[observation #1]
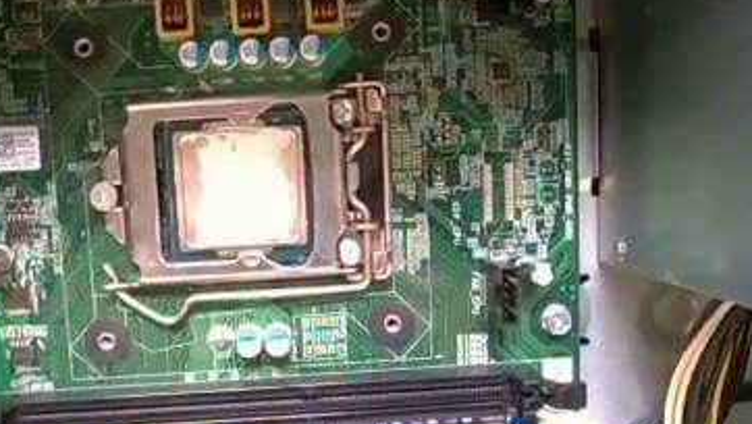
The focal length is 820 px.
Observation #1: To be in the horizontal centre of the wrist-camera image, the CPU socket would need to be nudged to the right.
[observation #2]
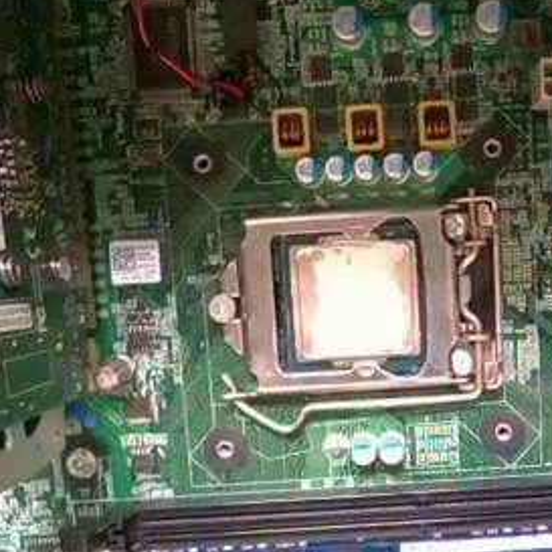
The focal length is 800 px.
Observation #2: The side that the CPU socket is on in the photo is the right.
